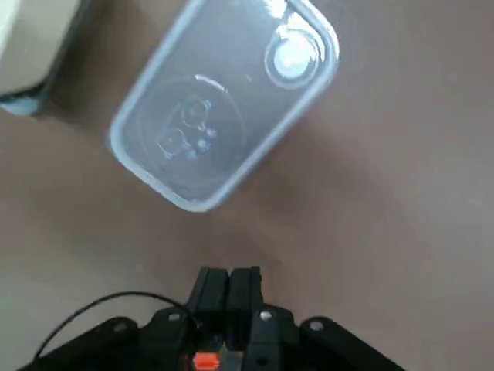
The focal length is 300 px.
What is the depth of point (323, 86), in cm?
22.8
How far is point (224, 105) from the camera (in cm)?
24.0
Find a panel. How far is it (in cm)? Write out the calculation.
Location: (224, 107)
Endpoints: (165, 36), (278, 140)
Apparent size = √((278 - 165)² + (140 - 36)²) = 154 px
True size ≈ 11.8 cm
Distance from the camera = focal length · true size / apparent size = 300 · 11.8 / 154 = 23.0 cm
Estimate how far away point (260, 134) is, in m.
0.247
